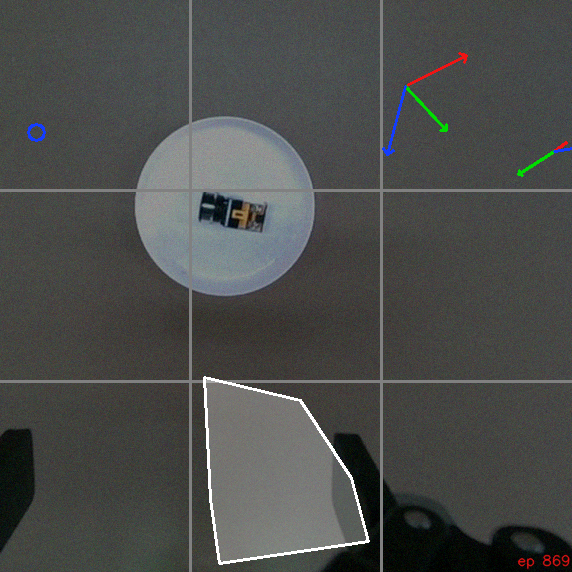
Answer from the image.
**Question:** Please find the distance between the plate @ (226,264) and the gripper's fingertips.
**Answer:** Around 38.4 cm.

